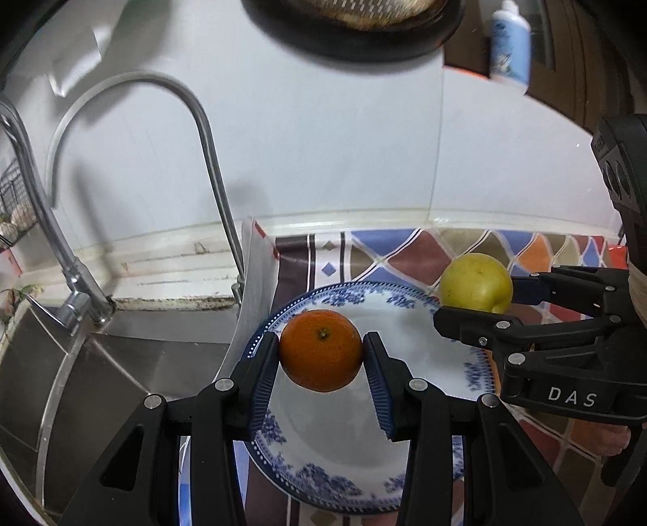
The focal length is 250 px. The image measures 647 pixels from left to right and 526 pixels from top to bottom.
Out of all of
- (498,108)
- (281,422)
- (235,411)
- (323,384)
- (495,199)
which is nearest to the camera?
(235,411)

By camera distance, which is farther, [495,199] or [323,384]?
[495,199]

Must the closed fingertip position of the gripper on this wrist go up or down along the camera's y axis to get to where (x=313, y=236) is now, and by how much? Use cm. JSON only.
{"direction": "up", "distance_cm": 7.9}

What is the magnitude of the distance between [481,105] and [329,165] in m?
0.206

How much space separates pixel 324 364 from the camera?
10.2 cm

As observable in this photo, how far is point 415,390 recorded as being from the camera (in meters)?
0.072

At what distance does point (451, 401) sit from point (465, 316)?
0.185ft

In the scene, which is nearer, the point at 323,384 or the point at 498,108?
the point at 323,384

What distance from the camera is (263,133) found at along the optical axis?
228 millimetres

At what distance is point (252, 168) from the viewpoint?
25.4cm

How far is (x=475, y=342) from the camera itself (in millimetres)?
103

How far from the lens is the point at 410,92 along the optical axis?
19.8 centimetres

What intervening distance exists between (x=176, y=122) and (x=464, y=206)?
0.376 m

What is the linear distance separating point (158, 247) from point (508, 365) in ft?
1.293

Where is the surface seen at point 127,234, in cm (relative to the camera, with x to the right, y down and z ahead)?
(-29.8, -6.2, 29.6)

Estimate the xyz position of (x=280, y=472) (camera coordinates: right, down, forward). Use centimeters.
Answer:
(-2.7, 13.4, 12.7)

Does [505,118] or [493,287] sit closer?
[493,287]

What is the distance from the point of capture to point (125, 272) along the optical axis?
0.321 metres

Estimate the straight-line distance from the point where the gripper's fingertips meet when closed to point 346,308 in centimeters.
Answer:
11.9

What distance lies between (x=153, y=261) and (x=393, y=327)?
33.9cm

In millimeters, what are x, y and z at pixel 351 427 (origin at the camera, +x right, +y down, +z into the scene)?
(23, 115, 162)

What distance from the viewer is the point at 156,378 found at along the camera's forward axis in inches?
8.52

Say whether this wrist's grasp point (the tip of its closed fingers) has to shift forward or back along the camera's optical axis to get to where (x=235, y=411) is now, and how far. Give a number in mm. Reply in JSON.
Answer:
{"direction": "back", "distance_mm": 64}

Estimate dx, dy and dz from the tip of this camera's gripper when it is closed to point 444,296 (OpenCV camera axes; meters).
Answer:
(0.074, -0.022, 0.006)

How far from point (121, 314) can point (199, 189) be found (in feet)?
0.731

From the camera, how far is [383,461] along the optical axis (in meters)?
0.137

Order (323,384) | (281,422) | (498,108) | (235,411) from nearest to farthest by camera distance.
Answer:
(235,411), (323,384), (281,422), (498,108)
